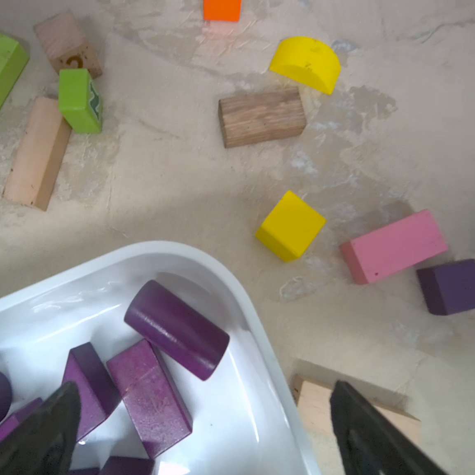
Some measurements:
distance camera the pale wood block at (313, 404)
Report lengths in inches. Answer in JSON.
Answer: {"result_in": 7}
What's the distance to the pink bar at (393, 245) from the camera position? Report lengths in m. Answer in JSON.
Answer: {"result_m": 0.19}
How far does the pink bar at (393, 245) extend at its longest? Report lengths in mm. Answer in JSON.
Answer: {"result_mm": 65}
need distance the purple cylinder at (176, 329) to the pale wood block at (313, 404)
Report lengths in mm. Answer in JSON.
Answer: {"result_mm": 97}
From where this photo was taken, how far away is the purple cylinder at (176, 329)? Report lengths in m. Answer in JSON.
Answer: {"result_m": 0.17}
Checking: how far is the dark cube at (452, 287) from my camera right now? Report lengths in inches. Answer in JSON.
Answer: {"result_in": 7}
